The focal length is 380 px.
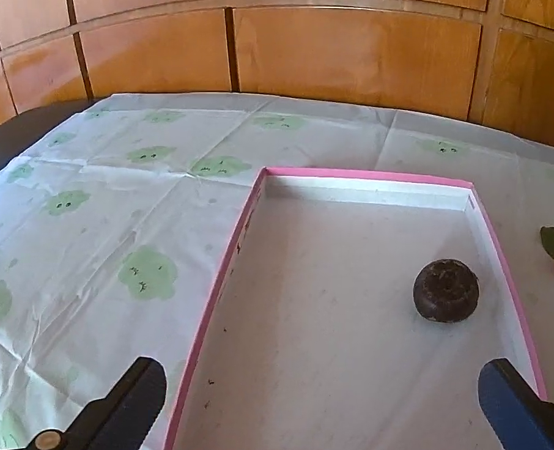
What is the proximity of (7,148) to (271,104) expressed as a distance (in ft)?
1.713

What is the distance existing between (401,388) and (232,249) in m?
0.143

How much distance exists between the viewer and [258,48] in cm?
54.8

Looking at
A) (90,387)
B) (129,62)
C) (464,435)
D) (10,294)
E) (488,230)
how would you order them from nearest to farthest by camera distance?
(464,435) → (90,387) → (488,230) → (10,294) → (129,62)

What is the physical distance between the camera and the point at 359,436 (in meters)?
0.173

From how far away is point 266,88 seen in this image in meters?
0.587

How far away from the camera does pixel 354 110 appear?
49.9cm

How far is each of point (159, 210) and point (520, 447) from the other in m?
0.341

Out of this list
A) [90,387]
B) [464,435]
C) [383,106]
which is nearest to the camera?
[464,435]

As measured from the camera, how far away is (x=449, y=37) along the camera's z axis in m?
0.429

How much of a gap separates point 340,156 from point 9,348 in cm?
37.1

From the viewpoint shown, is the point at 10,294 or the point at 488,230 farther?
the point at 10,294

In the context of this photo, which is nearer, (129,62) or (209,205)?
(209,205)

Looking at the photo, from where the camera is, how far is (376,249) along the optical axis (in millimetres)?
281

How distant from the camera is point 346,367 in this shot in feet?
0.678

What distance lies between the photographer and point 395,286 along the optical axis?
251mm

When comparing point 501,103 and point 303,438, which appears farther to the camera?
point 501,103

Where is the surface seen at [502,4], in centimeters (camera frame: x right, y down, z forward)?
(28.6, -30.2, 36.8)

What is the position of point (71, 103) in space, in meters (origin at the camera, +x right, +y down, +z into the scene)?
(-0.466, -0.276, 0.721)

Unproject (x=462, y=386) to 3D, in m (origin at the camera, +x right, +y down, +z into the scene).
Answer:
(0.108, 0.095, 0.187)

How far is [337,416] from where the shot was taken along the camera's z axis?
0.183 meters

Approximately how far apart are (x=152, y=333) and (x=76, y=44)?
72.3 centimetres

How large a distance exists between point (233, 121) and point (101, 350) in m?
0.349
